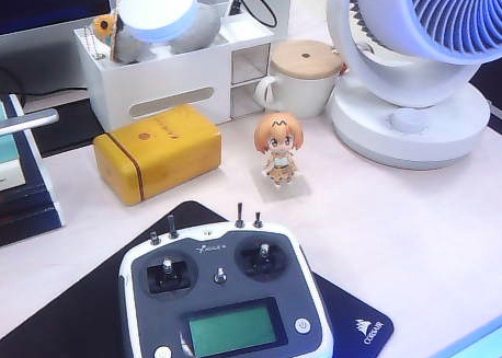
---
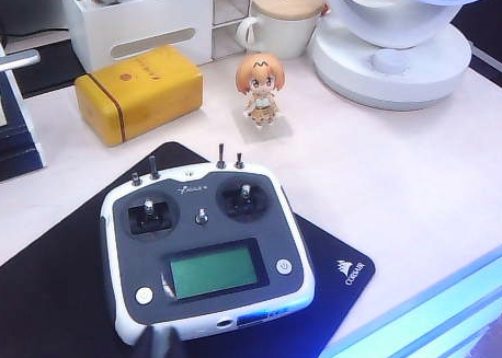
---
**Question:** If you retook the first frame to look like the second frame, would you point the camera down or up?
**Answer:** down

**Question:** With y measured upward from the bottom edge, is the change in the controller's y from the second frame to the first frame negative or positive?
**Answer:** negative

